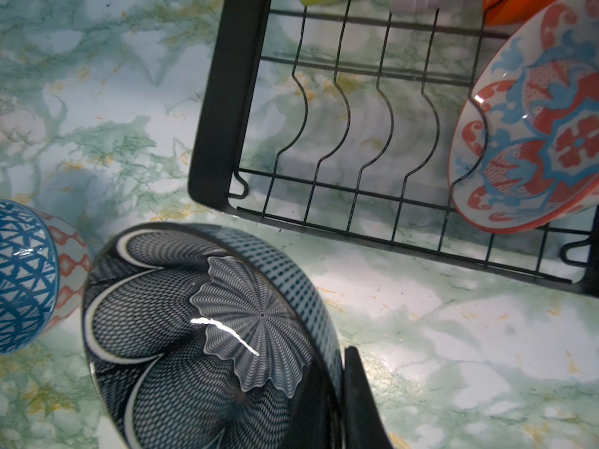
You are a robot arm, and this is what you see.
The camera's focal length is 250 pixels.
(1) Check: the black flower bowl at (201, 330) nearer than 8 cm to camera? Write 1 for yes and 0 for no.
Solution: 0
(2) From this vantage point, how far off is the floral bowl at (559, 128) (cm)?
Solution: 14.9 cm.
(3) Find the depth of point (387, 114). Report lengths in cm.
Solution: 21.4 cm.
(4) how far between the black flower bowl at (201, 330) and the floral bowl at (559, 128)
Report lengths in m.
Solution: 0.252 m.
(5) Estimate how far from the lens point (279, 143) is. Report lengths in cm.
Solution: 23.8 cm.
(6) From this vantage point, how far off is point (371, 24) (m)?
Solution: 0.217 m.
